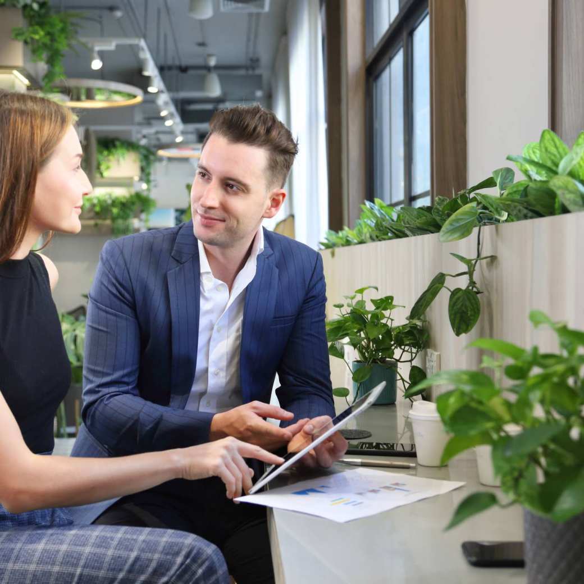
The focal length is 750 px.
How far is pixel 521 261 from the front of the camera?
1.34 m

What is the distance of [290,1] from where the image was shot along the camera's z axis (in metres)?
8.80

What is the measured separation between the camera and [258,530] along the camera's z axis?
1.65m

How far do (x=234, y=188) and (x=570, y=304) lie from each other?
1029 mm

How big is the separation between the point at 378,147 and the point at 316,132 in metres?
1.71

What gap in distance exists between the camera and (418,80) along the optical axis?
3.64m

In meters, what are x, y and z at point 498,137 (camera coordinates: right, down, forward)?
(0.60, -0.45, 2.17)

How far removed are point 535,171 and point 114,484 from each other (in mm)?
926

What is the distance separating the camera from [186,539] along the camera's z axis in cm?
122

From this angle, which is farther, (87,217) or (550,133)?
(87,217)

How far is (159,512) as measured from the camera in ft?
5.44

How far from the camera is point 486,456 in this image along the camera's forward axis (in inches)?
50.0

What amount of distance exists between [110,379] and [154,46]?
1127 cm

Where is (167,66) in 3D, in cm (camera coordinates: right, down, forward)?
(-223, -405, 1342)

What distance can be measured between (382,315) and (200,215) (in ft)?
2.00

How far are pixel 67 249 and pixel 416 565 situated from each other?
1006cm

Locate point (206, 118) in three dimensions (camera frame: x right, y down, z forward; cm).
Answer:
(-194, -394, 1695)

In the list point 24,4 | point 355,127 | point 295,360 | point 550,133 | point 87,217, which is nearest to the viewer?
point 550,133

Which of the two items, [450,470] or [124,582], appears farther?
[450,470]

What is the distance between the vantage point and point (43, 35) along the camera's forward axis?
6.05 metres

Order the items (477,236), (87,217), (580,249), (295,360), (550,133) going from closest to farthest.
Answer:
(580,249) < (550,133) < (477,236) < (295,360) < (87,217)

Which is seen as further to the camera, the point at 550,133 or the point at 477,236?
the point at 477,236

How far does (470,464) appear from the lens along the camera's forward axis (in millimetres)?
1473
